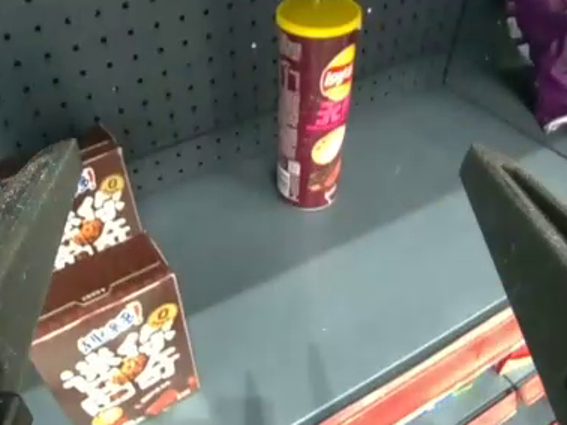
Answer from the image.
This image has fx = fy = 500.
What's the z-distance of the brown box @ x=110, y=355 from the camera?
286 millimetres
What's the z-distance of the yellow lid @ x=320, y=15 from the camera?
398 millimetres
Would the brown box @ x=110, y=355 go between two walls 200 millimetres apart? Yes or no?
yes
